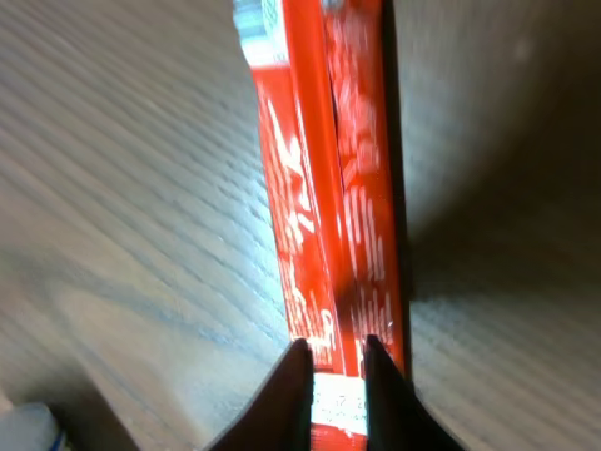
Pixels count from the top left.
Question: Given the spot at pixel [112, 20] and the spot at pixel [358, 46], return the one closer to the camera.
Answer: That would be the spot at pixel [358, 46].

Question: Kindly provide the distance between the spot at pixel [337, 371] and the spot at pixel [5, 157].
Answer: I'd say 132 millimeters.

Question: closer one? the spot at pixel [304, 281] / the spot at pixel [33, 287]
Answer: Going with the spot at pixel [304, 281].

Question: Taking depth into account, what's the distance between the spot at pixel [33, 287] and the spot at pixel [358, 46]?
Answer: 163 millimeters or so.

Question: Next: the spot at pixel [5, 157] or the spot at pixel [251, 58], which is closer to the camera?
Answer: The spot at pixel [251, 58], by the look of it.

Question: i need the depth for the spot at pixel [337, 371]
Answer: 100 millimeters from the camera.

